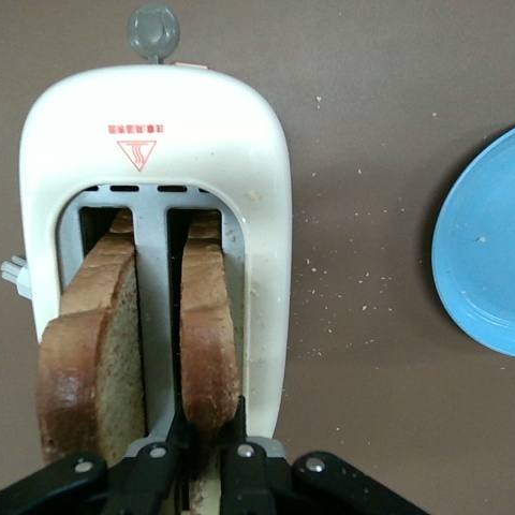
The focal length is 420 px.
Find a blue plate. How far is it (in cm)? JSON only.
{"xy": [513, 235], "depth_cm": 33.0}
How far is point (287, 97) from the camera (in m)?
0.318
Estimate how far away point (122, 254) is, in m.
0.185
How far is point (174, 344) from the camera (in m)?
0.209
